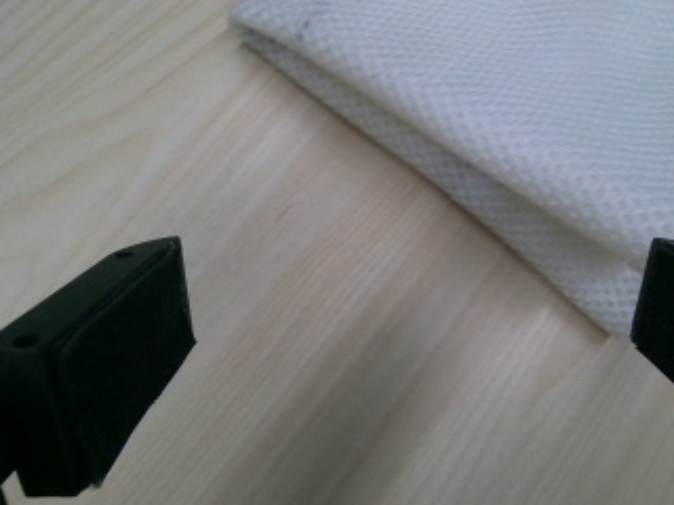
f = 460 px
When pixel (28, 203) and the cloth at (565, 127) are compared by distance to the camera, the closer is the cloth at (565, 127).
The range from the camera to pixel (205, 278) is 16 centimeters.
The camera sees pixel (171, 182) at a depth of 17 centimeters.
Of the two, pixel (622, 478) and pixel (34, 331), the one nearest the camera is pixel (34, 331).
